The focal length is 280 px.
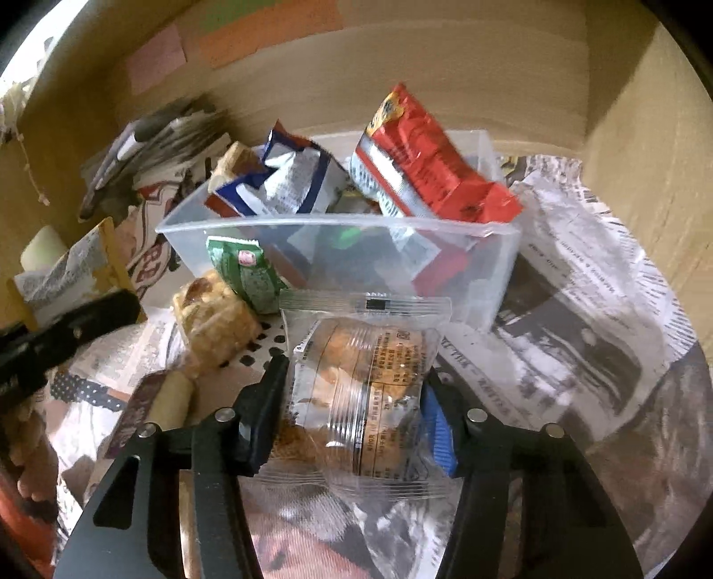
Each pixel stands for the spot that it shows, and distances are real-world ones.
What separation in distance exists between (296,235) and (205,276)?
0.095 metres

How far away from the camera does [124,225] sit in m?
0.295

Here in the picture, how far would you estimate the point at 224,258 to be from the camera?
15.8cm

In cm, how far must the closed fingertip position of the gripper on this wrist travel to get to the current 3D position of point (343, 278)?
5.8

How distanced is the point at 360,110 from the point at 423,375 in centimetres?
33.7

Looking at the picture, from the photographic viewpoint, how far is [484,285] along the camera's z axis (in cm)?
12.9

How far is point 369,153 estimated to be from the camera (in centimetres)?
14.2

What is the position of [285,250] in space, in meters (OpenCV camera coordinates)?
(-0.038, -0.025, 0.157)

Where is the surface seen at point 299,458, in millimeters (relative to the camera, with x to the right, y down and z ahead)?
(-17, 55, 79)

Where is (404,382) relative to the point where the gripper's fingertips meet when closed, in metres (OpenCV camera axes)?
(0.016, -0.008, -0.045)

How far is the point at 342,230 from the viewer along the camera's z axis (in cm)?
13.1

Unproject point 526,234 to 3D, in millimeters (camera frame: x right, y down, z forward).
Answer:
(157, -53, 204)

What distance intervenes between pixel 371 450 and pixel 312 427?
0.064 feet

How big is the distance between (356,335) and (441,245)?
58 millimetres

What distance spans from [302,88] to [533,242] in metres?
0.327

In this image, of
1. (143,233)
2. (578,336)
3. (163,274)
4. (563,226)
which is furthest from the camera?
(143,233)

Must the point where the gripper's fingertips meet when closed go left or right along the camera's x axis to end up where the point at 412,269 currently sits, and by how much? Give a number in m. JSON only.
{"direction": "right", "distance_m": 0.031}

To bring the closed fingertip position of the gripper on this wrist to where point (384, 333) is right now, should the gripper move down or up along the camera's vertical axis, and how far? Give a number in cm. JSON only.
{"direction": "up", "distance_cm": 2.2}

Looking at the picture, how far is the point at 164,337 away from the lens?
0.191 meters

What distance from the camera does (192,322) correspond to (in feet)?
0.513

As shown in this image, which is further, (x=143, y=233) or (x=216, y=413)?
(x=143, y=233)

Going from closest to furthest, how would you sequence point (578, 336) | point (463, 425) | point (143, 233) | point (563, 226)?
point (463, 425)
point (578, 336)
point (563, 226)
point (143, 233)

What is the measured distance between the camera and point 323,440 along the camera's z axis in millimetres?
75

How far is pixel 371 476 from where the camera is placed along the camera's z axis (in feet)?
0.238

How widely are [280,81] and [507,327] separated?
379 mm

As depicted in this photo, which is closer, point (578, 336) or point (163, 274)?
point (578, 336)

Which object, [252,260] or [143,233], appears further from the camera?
[143,233]
